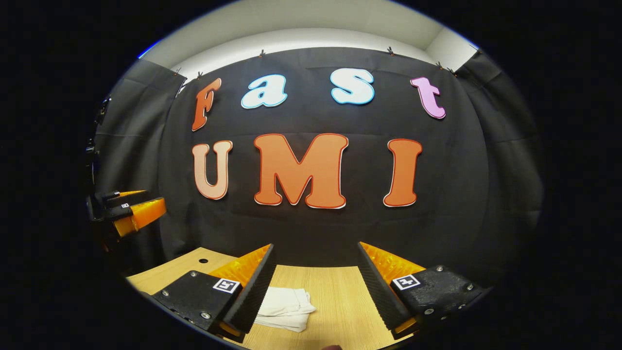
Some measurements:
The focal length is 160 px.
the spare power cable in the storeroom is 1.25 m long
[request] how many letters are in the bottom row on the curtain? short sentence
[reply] There are three letters in the bottom row.
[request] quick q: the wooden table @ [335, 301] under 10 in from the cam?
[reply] no
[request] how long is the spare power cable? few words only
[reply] 1.25 m long
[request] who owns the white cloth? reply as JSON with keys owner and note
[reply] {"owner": null, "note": "can't tell from the photo"}
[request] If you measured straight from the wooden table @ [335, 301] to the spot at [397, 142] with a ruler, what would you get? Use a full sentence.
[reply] The direct distance between the wooden table @ [335, 301] and the spot at [397, 142] works out to 27.4 in.
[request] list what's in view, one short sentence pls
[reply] There are colourful letters on a black curtain, a wooden table, a folded white cloth, and black and orange gripper fingers.
